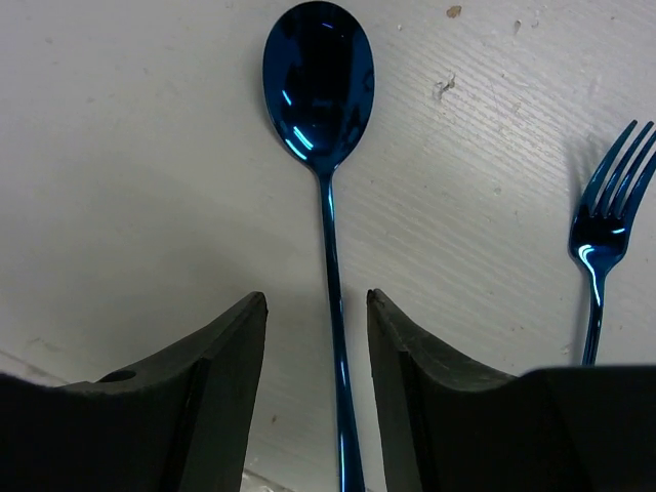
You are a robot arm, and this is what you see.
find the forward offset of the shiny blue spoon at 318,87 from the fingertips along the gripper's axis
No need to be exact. Approx. 6 cm.
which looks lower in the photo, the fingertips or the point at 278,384 The point at 278,384.
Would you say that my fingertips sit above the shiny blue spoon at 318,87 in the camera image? No.
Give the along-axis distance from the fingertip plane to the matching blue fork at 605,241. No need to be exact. Approx. 2 cm.
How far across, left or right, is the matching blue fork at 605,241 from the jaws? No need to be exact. Right 12 cm.
